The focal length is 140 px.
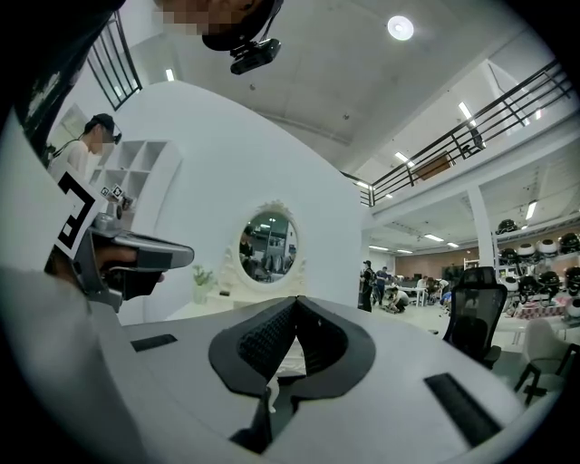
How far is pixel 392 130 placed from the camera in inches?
111.37

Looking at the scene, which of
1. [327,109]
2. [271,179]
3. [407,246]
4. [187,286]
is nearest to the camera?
[187,286]

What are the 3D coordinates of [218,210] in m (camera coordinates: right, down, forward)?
(-0.571, -0.154, 0.962)

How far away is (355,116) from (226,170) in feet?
14.932

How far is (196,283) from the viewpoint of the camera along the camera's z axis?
762mm

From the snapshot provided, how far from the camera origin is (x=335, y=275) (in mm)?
1140

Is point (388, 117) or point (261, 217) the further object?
point (388, 117)

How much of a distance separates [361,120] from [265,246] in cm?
488.8

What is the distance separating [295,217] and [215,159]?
0.883 meters

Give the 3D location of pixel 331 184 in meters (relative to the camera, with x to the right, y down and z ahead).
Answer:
(0.383, -0.475, 1.330)

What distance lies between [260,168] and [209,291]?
105.8cm

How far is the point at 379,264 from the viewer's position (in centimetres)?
469.1

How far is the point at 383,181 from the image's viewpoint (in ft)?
10.925

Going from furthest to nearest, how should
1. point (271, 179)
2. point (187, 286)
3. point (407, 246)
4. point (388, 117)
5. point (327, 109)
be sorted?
point (407, 246), point (327, 109), point (388, 117), point (271, 179), point (187, 286)

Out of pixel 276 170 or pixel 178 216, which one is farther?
pixel 276 170

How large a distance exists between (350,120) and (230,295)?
527.9cm

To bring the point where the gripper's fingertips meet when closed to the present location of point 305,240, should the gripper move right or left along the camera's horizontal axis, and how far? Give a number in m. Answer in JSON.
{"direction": "right", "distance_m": 0.107}

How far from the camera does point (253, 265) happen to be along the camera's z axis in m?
0.981

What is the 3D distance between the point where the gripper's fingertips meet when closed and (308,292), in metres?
1.035

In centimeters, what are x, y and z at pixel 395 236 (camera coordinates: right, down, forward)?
(330.4, 16.8, 384.6)

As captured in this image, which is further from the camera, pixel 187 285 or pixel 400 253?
pixel 400 253

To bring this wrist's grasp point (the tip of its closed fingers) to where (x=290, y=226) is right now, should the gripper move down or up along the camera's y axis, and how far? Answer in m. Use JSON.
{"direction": "up", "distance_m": 0.093}

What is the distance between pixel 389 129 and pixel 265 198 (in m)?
4.384

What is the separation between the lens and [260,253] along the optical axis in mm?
1015

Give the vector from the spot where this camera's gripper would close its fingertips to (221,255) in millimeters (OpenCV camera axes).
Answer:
(-513, 122, 806)

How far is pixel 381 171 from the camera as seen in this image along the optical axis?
183.97 inches

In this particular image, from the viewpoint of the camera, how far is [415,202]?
7.121ft
